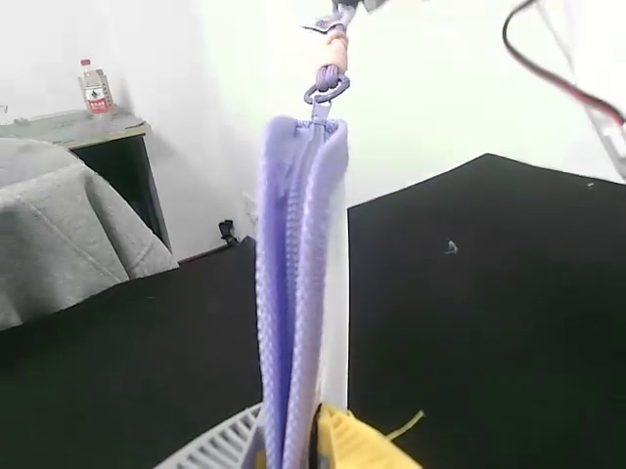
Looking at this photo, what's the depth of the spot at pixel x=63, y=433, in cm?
27.3 centimetres
